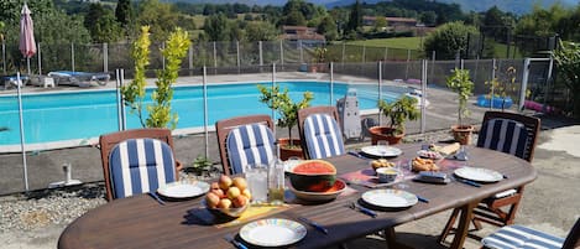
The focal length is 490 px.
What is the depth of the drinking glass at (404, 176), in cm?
314.5
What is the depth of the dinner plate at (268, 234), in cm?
210.9
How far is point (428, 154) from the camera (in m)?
3.40
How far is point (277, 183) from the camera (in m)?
2.48
